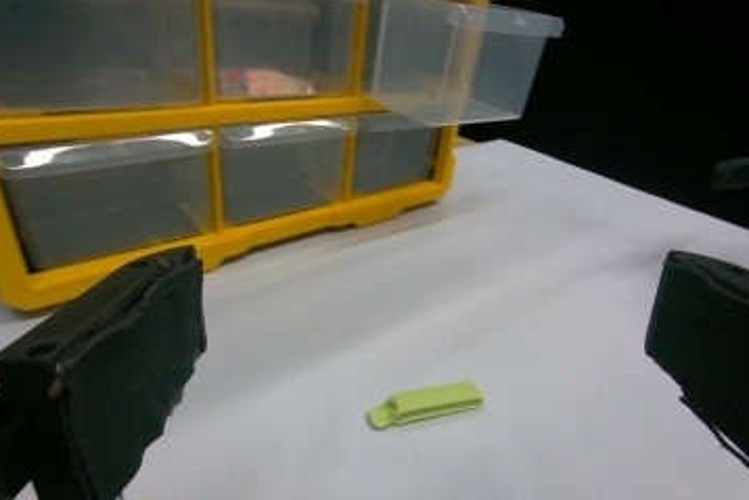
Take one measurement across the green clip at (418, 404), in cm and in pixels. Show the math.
Real size ≈ 6.5 cm
Edges: (366, 416), (479, 391)
Size in pixels = √((479 − 366)² + (416 − 391)²) = 116 px
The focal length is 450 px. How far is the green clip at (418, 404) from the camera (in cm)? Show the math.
Depth = focal length × real size / size in pixels = 450 × 6.5 / 116 = 25.2 cm
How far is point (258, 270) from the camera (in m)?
0.347
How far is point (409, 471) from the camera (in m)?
0.219
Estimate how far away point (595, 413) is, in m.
0.268
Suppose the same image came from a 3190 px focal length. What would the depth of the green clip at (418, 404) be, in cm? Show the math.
Depth = focal length × real size / size in pixels = 3190 × 6.5 / 116 = 178.8 cm
